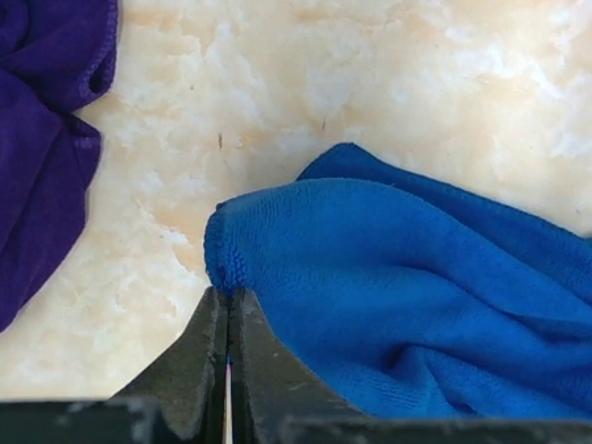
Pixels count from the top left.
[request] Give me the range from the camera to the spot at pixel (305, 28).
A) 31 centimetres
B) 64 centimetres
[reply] A
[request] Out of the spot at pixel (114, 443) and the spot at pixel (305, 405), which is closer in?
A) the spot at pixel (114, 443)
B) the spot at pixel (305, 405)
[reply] A
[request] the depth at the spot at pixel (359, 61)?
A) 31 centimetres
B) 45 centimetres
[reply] A
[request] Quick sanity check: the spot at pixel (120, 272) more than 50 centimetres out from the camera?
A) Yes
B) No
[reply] B
